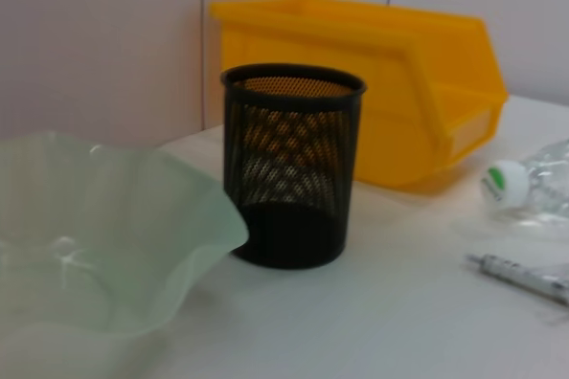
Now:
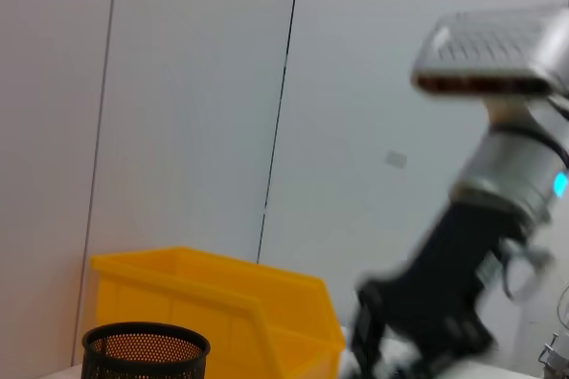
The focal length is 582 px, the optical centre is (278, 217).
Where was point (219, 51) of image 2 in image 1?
out of view
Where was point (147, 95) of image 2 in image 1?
out of view
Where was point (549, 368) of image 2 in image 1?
out of view
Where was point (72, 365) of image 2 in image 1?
[203, 128]
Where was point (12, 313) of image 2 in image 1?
[138, 69]
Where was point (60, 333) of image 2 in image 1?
[188, 94]
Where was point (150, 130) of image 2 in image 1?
out of view
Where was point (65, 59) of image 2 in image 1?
out of view
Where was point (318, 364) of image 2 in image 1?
[479, 115]
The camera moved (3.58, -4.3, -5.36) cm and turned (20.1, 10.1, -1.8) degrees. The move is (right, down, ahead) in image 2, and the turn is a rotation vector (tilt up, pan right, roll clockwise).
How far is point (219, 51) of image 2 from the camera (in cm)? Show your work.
Match in image 1: out of view, so can't triangulate
Depth ≈ 74.2 cm
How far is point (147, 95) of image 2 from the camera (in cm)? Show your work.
Match in image 1: out of view, so can't triangulate
Depth ≈ 62.5 cm
